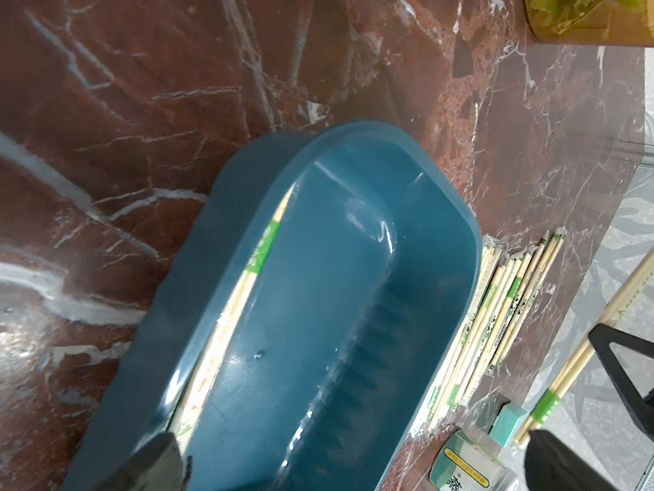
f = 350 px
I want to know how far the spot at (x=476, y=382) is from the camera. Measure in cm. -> Approximately 44.6 cm
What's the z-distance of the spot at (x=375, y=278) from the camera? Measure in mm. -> Approximately 240 mm
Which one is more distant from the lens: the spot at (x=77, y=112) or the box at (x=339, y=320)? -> The box at (x=339, y=320)
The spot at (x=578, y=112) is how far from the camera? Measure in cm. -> Approximately 38.8 cm
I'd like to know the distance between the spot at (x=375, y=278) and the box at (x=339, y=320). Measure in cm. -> Approximately 3.7 cm
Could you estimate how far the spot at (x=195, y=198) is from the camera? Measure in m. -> Approximately 0.157 m
